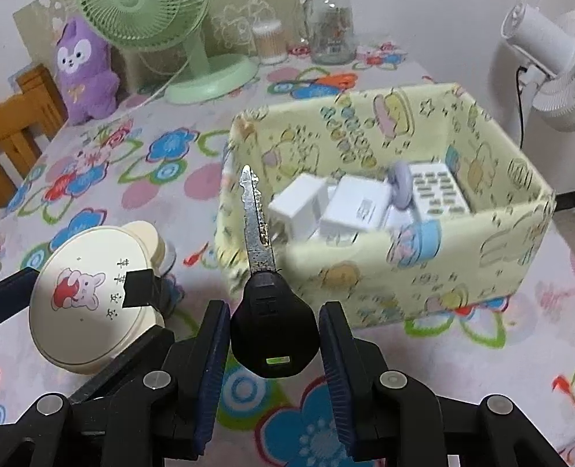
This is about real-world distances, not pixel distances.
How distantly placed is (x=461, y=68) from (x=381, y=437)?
0.84m

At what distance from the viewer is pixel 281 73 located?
0.55 meters

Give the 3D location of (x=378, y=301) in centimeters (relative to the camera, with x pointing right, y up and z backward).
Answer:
(5.3, -4.0, -20.2)

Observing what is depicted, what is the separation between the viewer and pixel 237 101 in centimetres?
50.8

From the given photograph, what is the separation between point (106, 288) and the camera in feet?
0.44

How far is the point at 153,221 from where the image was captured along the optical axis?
0.36 meters

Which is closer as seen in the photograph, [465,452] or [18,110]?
[465,452]

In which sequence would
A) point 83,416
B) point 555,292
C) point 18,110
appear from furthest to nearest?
point 18,110 > point 555,292 > point 83,416

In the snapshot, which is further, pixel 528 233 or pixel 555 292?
pixel 555 292

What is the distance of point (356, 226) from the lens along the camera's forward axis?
25.8 centimetres

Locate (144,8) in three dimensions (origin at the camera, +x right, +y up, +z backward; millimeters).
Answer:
(-191, 303, -384)

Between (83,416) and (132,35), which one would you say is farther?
(132,35)

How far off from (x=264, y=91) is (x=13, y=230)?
43.4 cm

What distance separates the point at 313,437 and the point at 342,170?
0.710 feet

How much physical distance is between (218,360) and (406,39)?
0.75 m

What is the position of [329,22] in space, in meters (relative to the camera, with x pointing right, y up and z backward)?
(0.069, 0.332, -0.493)

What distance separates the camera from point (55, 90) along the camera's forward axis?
627mm

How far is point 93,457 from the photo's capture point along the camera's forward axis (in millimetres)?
61

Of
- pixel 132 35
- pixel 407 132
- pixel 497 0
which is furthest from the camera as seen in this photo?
pixel 497 0

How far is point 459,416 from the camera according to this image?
0.07 metres

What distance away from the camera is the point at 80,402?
6.9 cm

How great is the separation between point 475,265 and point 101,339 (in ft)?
0.62

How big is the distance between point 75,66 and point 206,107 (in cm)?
29.4
